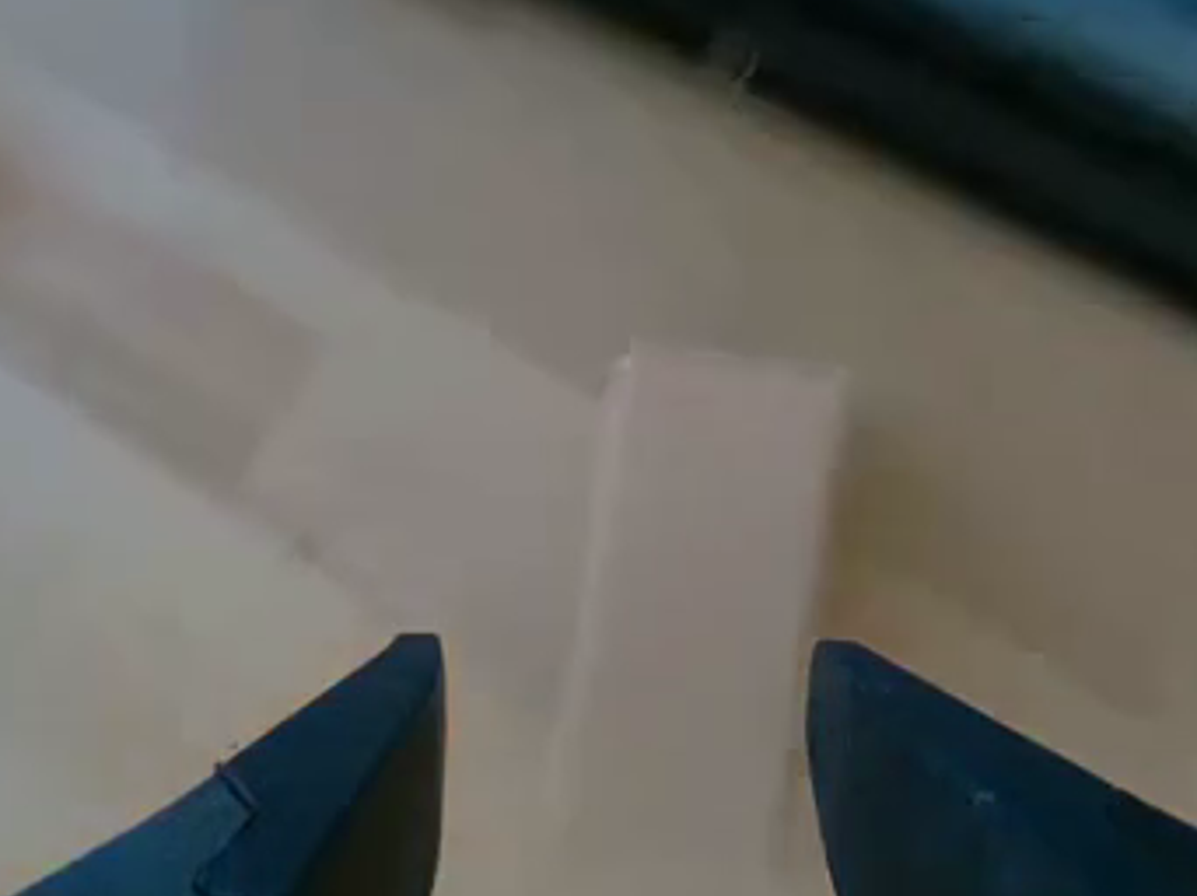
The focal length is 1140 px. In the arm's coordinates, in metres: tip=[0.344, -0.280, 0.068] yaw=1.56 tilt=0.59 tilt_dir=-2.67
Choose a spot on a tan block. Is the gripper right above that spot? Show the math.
Tan block: at (694, 610)
Spot straight below the gripper: (712, 694)
Offset right in the image: about -0.002 m
Offset up in the image: about 0.012 m
Image right, in the arm's axes = (cos(yaw), sin(yaw)) = (cos(1.56), sin(1.56)) = (0.011, 1.000)
Image up, in the arm's axes = (-sin(yaw), cos(yaw)) = (-1.000, 0.011)
Move = offset right * image right + offset up * image up = -0.002 * (0.011, 1.000) + 0.012 * (-1.000, 0.011) = (-0.012, -0.002) m
New position = tip + move = (0.344, -0.280) + (-0.012, -0.002) = (0.332, -0.282) m
Distance to move = sqrt((-0.012)^2 + (-0.002)^2) = 0.012 m
Lined up (within 0.02 m)? 0.012 < 0.02, so yes
